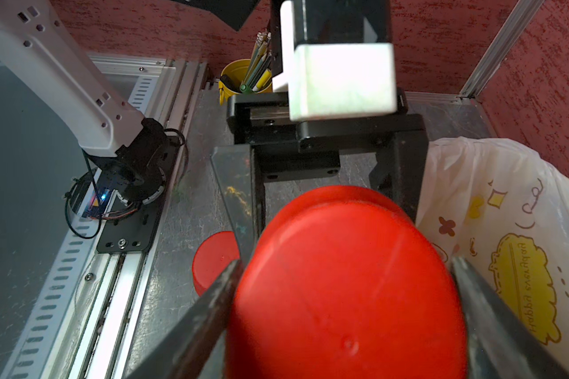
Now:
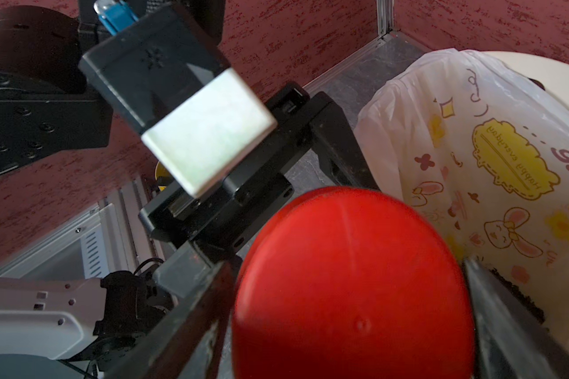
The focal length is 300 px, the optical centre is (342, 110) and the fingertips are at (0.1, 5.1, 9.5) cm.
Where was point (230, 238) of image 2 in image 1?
[270, 168]
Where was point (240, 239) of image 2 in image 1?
[275, 175]
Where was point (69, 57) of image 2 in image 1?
out of view
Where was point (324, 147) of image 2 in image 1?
[392, 161]
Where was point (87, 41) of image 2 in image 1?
out of view
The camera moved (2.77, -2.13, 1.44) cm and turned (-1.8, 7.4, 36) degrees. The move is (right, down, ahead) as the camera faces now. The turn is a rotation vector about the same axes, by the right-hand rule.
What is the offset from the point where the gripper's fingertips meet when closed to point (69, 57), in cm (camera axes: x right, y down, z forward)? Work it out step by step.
Same point in image 1: out of view, so can't triangulate
Depth ≈ 16.8 cm
Right of the camera ≈ -15.4 cm
Down from the camera ≈ -2.8 cm
Offset = (right, down, depth) - fingertips = (-15.4, -2.8, 16.8) - (0.1, 5.1, 9.5) = (-15.5, -7.9, 7.3) cm
Between the fingers? no
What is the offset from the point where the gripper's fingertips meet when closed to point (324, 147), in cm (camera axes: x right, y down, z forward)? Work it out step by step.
Same point in image 1: (392, 161)
Lens distortion: small
Without the rotation = (392, 161) rotated by (1.8, -7.4, -36) degrees = (372, 125)
Shift in x = 372 - 324 = 48 px
Pixels from centre = 372 - 342 = 30 px
Depth = (focal length × move right - pixels from centre × move ahead) / shift = (300 × 2.77 - 30 × 1.44) / 48 = (831 - 43.2) / 48 = 787.8 / 48 = 16.4 cm
Right of the camera = (x - centre x) × depth / focal length = (324 - 342) × 16.4 / 300 = -1.0 cm
Down from the camera = (y - centre y) × depth / focal length = (147 - 110) × 16.4 / 300 = 2.0 cm
Offset = (right, down, depth) - fingertips = (-1.0, 2.0, 16.4) - (0.1, 5.1, 9.5) = (-1.1, -3.1, 6.9) cm
Between the fingers? no
